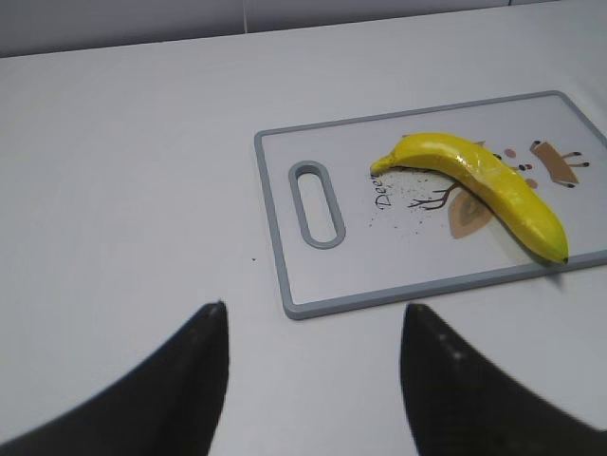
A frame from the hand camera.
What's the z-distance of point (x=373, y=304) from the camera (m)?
Point (x=373, y=304) sits about 0.378 m away.
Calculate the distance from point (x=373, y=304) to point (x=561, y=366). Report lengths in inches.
They're about 5.6 in apart.
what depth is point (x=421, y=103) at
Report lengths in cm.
Maybe 54.4 cm.
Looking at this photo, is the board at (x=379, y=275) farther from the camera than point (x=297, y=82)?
No
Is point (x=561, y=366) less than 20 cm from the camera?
No
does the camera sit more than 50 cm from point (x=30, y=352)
No
